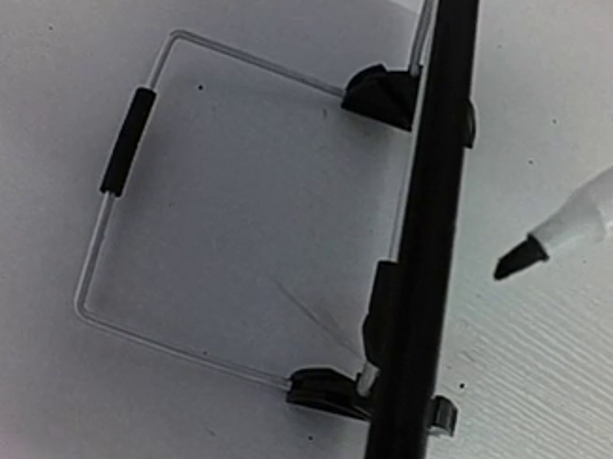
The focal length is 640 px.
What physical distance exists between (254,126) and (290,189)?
0.038 metres

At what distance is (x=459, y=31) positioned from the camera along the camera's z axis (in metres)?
0.080

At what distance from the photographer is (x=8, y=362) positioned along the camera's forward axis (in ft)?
0.827

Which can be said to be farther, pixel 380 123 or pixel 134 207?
pixel 380 123

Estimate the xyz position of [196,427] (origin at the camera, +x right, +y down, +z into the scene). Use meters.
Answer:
(-0.047, 0.083, 0.258)

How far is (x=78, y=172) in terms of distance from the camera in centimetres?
29.2

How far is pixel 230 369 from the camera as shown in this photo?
27.1cm

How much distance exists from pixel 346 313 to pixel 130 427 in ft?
0.360

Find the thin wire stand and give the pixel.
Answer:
(173, 207)

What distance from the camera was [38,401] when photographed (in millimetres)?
249

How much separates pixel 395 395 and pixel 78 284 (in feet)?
0.751

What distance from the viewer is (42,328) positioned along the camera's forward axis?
261 millimetres

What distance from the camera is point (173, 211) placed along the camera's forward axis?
11.61 inches

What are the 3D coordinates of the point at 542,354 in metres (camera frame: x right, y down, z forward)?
(0.118, 0.064, 0.302)

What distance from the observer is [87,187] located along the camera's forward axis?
0.290 m

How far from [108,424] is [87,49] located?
19.0 centimetres

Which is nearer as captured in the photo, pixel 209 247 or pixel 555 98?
pixel 209 247

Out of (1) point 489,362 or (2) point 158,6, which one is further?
(2) point 158,6
